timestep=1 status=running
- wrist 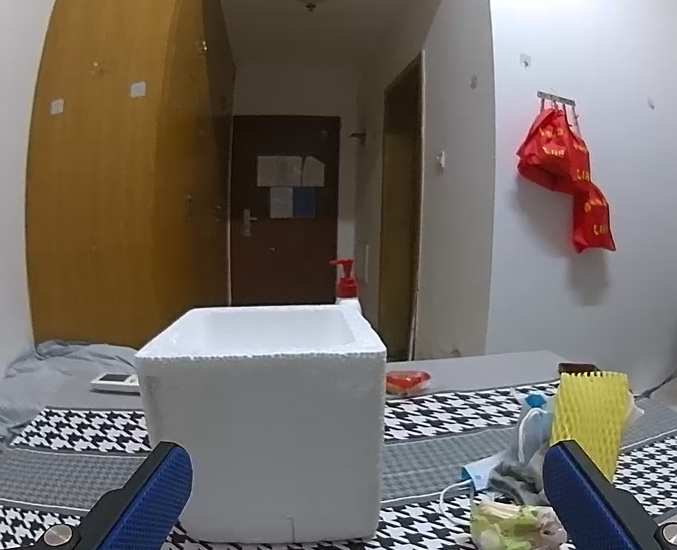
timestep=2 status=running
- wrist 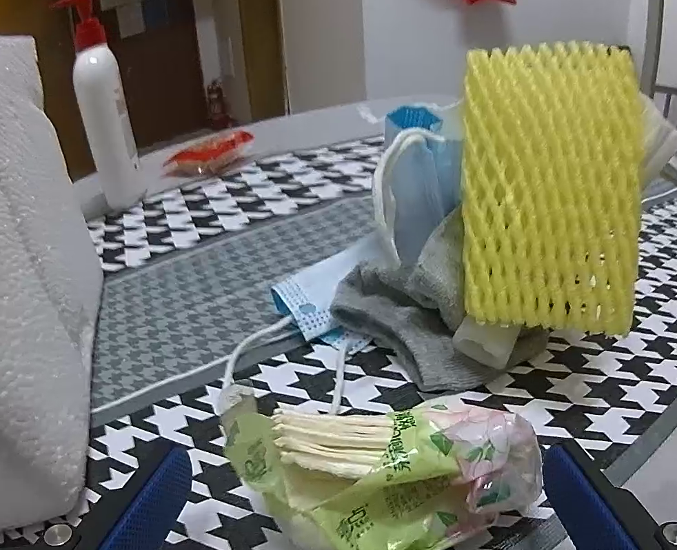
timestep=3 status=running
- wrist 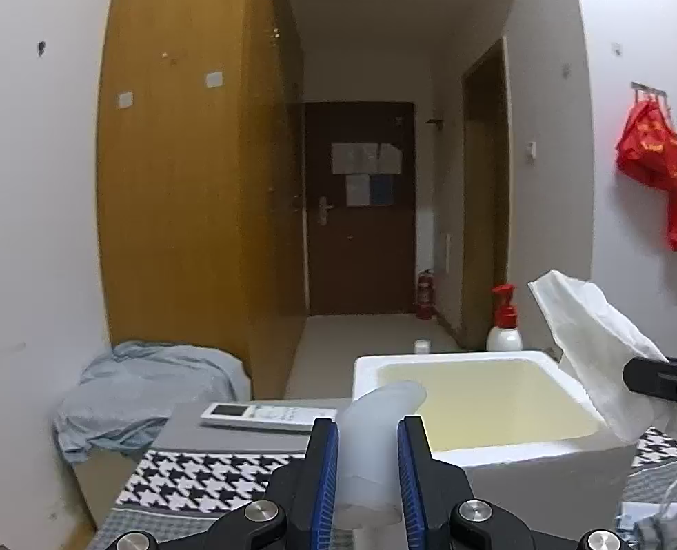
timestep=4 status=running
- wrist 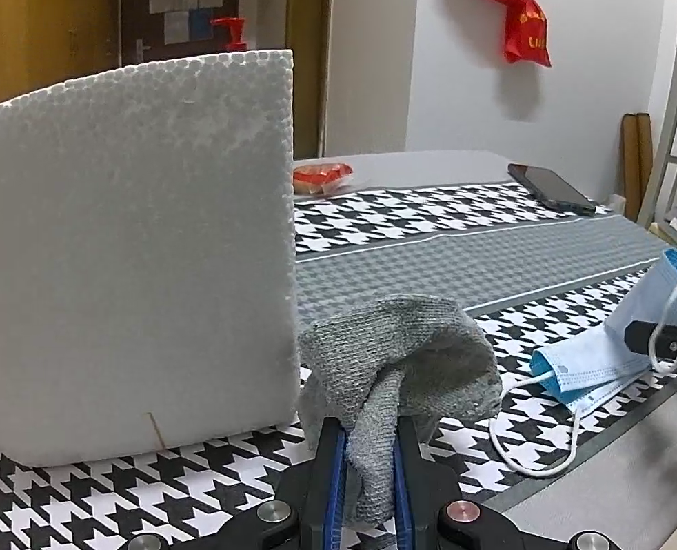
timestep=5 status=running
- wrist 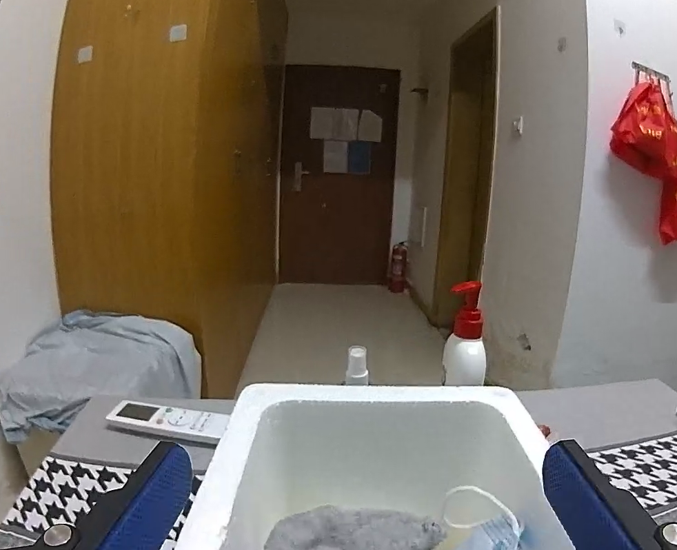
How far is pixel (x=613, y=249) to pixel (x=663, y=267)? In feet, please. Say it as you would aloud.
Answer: one foot
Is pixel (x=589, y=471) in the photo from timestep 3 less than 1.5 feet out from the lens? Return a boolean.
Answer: true
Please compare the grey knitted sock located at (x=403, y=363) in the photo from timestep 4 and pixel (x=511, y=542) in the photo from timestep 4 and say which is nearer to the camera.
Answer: pixel (x=511, y=542) in the photo from timestep 4
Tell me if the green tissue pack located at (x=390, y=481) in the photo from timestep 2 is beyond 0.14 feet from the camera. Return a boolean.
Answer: true
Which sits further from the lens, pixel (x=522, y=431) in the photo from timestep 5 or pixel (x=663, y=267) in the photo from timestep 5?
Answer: pixel (x=663, y=267) in the photo from timestep 5
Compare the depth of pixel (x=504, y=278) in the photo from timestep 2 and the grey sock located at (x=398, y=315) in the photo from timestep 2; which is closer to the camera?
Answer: pixel (x=504, y=278) in the photo from timestep 2
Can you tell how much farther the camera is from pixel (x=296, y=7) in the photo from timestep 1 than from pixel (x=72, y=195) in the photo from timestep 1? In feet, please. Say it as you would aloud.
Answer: four feet
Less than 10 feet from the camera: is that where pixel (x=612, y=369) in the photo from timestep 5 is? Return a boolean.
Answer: true
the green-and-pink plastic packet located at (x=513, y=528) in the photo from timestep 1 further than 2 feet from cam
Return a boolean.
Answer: false
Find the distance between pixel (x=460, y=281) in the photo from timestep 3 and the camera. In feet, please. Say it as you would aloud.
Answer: ten feet
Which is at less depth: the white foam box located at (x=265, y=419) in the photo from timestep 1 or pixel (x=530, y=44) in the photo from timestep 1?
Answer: the white foam box located at (x=265, y=419) in the photo from timestep 1
